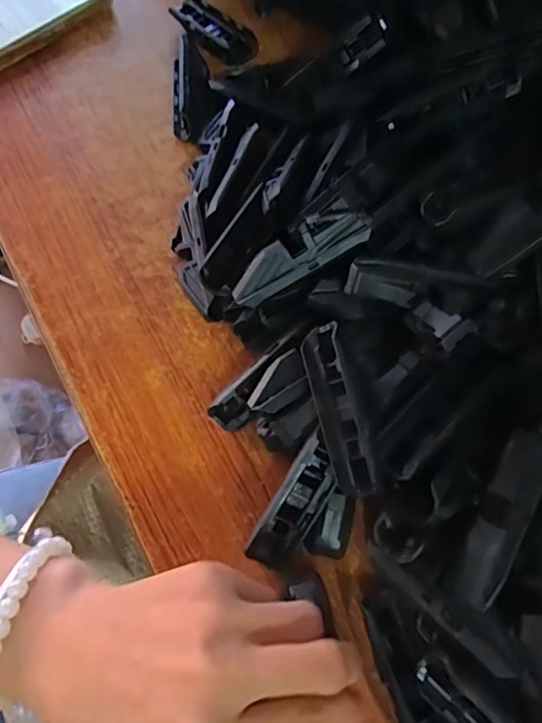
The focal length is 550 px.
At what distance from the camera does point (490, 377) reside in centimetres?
23.5

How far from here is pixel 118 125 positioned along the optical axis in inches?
13.73

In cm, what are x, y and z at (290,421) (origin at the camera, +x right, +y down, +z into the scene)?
(0.9, 2.7, 24.9)

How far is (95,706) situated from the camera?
0.599ft

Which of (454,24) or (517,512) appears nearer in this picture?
(517,512)

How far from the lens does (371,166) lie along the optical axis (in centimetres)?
27.5

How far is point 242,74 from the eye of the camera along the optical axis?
34.6cm

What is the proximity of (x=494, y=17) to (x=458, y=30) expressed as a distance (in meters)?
0.019

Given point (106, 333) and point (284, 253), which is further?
point (106, 333)

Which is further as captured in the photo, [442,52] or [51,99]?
[51,99]

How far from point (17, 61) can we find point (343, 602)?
386 mm

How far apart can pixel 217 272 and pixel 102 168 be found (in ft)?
0.395

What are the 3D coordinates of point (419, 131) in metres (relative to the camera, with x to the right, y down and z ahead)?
(0.079, -0.122, 0.291)

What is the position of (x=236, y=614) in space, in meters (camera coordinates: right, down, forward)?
(-0.013, 0.093, 0.200)

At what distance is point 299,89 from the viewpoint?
338mm

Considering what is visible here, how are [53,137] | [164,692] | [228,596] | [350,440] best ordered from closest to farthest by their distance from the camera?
1. [164,692]
2. [228,596]
3. [350,440]
4. [53,137]

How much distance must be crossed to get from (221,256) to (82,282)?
9.1 centimetres

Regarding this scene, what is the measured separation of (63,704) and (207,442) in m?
0.127

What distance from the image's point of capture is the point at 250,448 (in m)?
0.278

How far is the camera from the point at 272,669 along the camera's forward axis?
0.613ft

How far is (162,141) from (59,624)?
0.279 meters

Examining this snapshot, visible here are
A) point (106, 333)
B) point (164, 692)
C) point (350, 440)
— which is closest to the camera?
point (164, 692)

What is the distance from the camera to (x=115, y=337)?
0.985 ft
